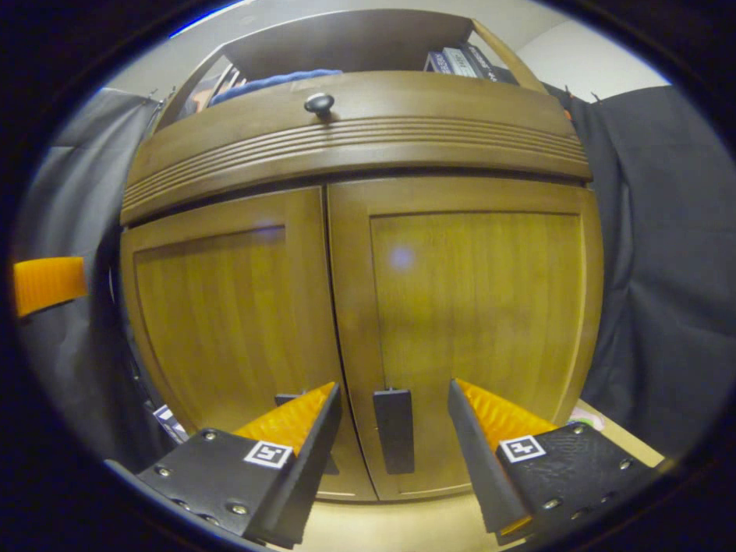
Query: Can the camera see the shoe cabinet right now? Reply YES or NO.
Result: YES.
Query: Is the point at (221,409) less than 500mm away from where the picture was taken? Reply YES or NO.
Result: YES.
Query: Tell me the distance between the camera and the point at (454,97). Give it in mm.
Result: About 170mm.
